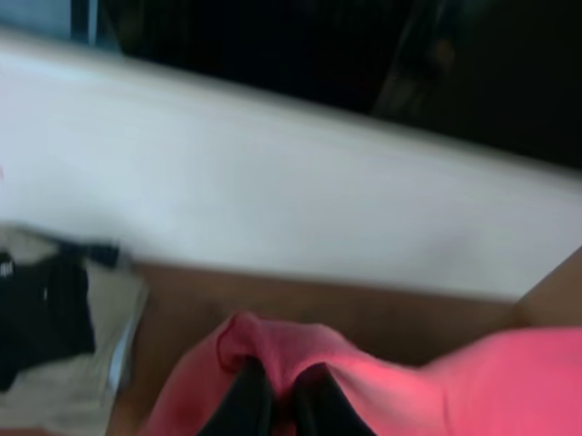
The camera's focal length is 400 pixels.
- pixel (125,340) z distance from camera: 61.3 cm
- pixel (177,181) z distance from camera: 65.3 cm
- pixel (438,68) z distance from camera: 66.8 cm
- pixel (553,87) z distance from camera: 72.0 cm
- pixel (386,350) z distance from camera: 84.8 cm
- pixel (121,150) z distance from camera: 59.9 cm
